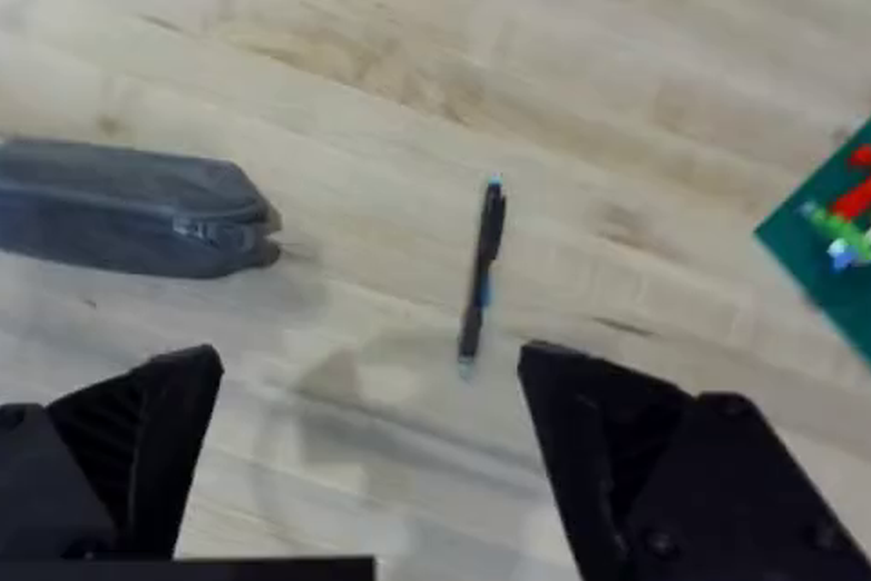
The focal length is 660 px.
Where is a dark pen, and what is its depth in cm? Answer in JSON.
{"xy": [483, 273], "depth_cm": 48.5}
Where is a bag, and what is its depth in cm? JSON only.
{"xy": [77, 202], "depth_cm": 38.4}
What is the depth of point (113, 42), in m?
0.48
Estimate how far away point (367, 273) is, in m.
0.48
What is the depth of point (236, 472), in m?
0.48
